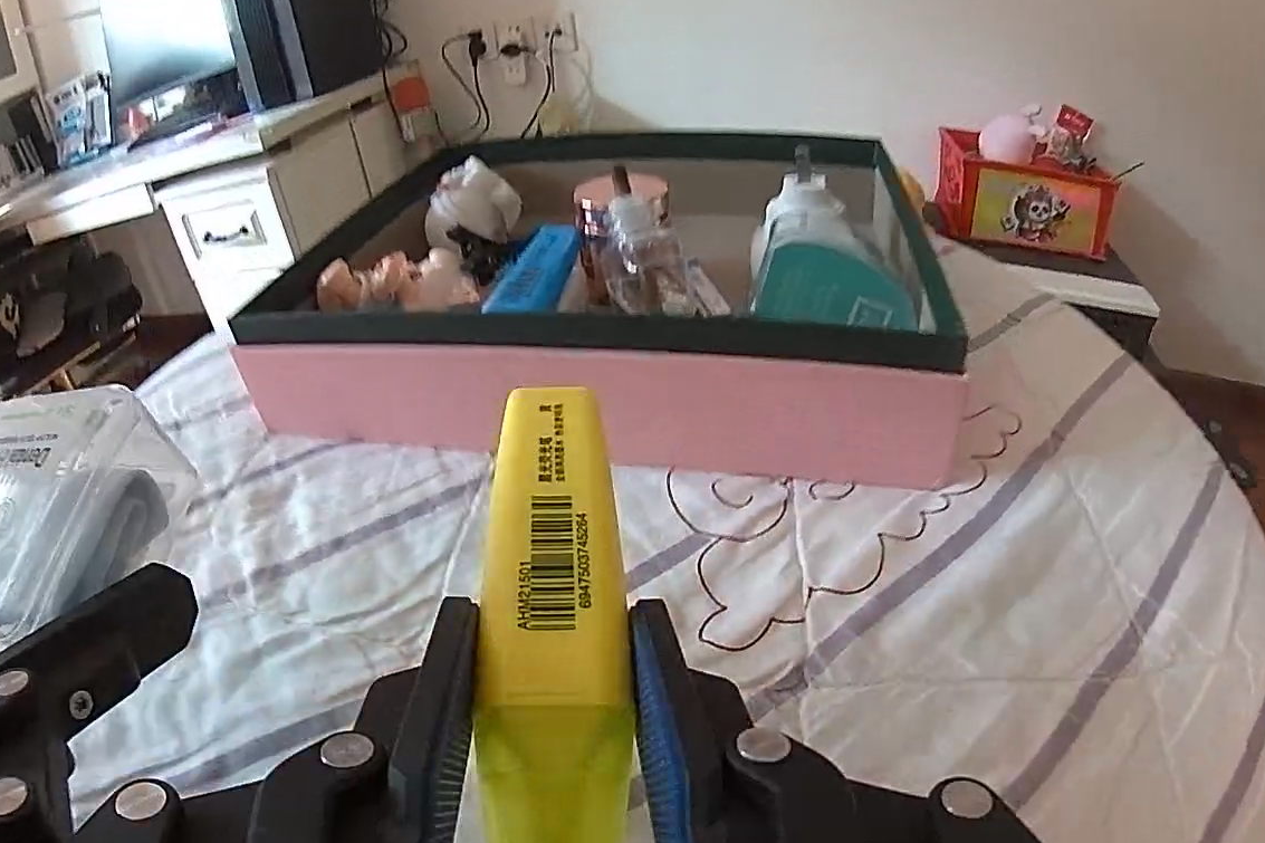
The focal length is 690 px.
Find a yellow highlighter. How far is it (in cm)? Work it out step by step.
Pixel: (550, 669)
Edges: (478, 642), (629, 642)
Apparent size = 629 − 478 = 151 px
Real size ≈ 2.4 cm
Depth = focal length × real size / apparent size = 690 × 2.4 / 151 = 11.0 cm
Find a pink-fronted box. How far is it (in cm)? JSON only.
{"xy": [743, 396], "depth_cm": 20.7}
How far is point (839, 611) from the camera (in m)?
0.175
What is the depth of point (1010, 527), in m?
0.182
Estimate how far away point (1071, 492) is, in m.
0.185
